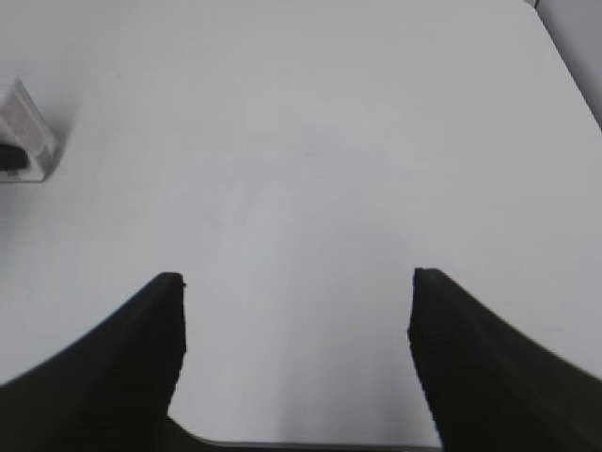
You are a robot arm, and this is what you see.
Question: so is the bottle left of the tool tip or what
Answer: yes

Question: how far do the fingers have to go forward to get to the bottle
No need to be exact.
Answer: roughly 0.32 m

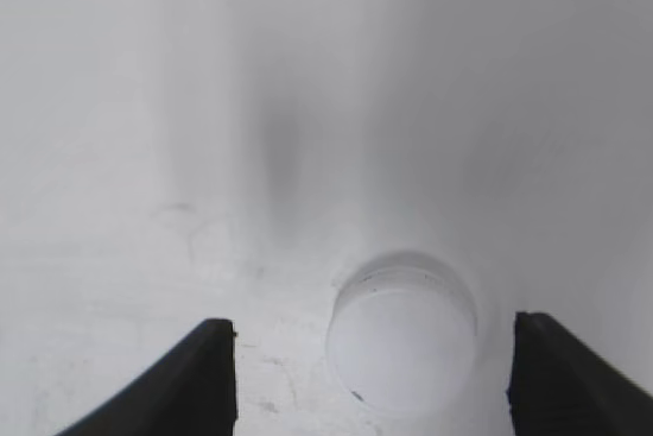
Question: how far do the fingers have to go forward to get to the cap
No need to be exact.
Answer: roughly 0.03 m

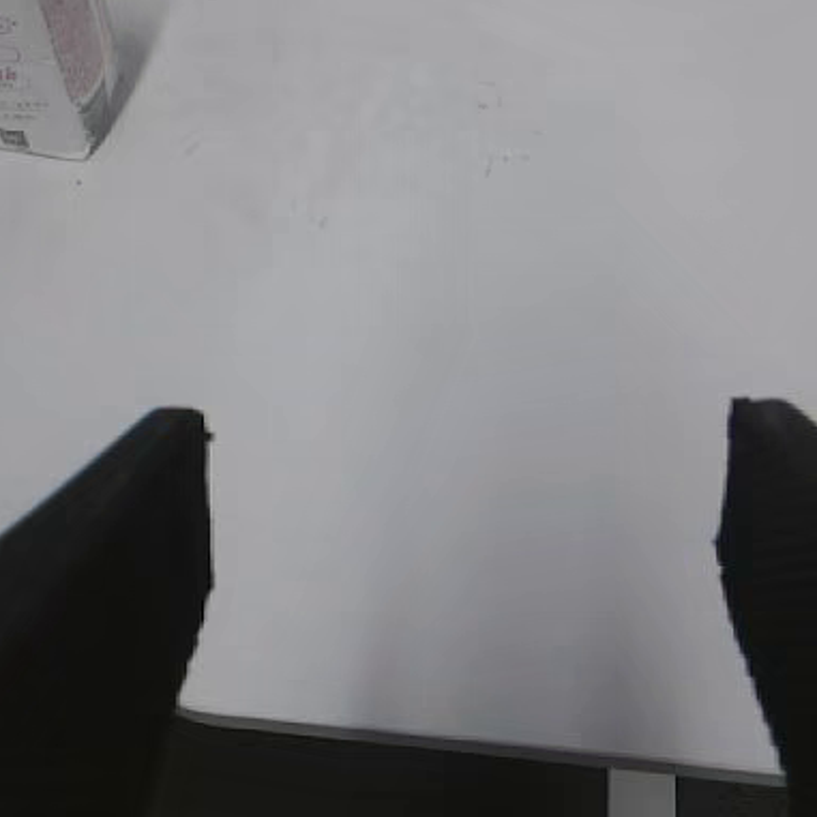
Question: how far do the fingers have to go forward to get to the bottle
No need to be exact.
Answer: roughly 0.29 m

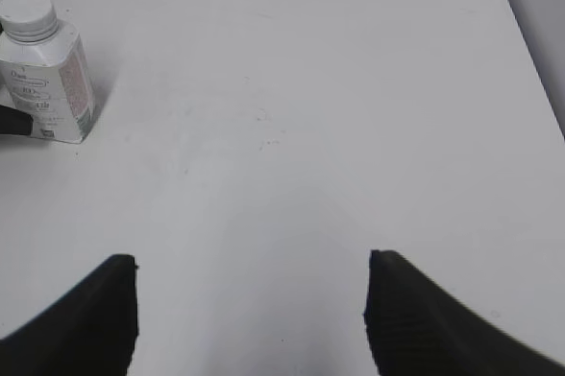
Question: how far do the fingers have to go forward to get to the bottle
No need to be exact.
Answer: roughly 0.29 m

